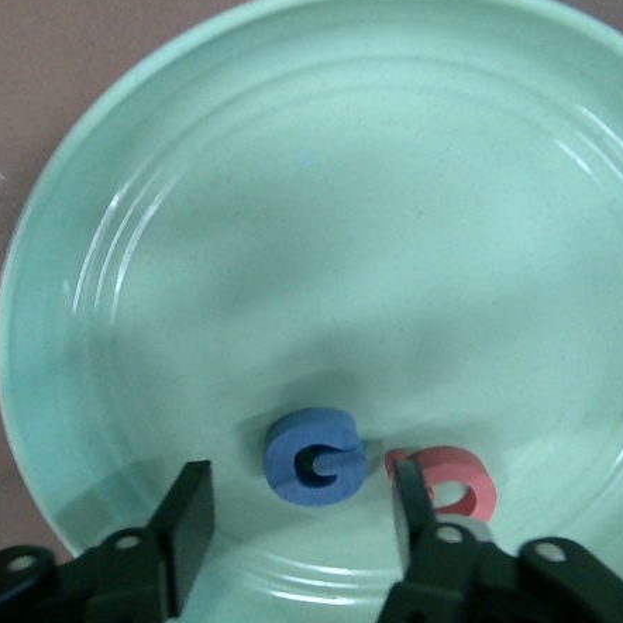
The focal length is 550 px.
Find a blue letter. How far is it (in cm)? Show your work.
Pixel: (322, 458)
Edges: (264, 457), (367, 457)
Apparent size = 367 − 264 = 103 px
Actual size ≈ 3.1 cm
Depth = focal length × actual size / apparent size = 550 × 3.1 / 103 = 16.6 cm
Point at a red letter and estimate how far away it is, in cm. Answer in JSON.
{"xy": [447, 485], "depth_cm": 17.3}
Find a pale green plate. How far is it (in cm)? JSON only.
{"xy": [391, 200], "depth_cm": 14.6}
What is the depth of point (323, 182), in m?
0.14
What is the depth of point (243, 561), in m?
0.18
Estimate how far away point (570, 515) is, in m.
0.17
